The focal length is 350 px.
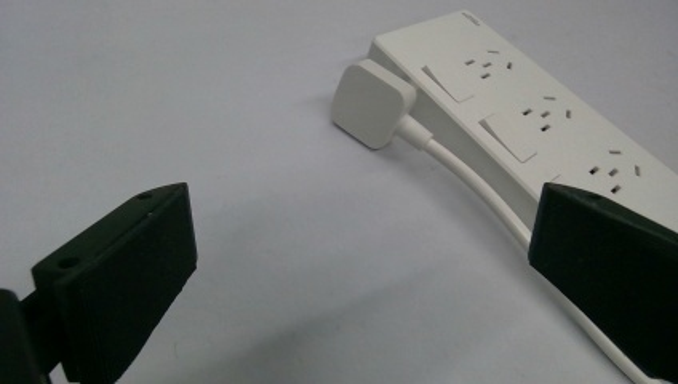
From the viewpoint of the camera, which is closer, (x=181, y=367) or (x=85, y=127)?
(x=181, y=367)

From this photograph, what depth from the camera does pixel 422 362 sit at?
0.133 metres

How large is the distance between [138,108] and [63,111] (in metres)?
0.033

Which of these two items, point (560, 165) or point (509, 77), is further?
point (509, 77)

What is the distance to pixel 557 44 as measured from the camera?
27.6 cm

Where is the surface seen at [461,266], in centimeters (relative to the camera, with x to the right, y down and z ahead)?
(5.6, 3.4, 15.8)

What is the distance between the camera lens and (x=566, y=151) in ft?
0.573

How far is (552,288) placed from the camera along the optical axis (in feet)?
0.521

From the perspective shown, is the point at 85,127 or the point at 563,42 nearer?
the point at 85,127

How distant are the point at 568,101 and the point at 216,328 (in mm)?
214

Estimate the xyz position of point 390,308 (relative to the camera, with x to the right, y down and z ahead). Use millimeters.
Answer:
(21, 48, 143)

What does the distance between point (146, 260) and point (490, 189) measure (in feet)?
0.466

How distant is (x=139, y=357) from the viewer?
0.119 metres

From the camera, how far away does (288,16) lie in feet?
0.769

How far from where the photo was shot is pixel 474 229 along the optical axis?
0.170m

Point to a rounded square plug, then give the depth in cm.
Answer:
(368, 103), 17.0 cm

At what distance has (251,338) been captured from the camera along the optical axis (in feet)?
0.419

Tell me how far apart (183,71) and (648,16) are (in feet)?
1.389
